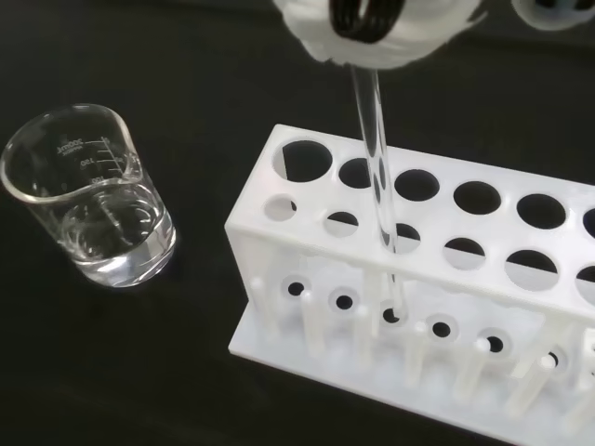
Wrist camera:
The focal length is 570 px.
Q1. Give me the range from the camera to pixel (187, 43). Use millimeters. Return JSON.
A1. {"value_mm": 502}

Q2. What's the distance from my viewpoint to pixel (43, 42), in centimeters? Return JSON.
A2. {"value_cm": 52.0}

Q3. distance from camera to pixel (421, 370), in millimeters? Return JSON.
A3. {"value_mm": 315}

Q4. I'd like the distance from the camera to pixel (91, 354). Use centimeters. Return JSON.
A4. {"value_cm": 33.9}

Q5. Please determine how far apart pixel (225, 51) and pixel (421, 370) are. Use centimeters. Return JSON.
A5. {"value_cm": 31.8}

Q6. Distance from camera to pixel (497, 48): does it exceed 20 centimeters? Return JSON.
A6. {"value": true}

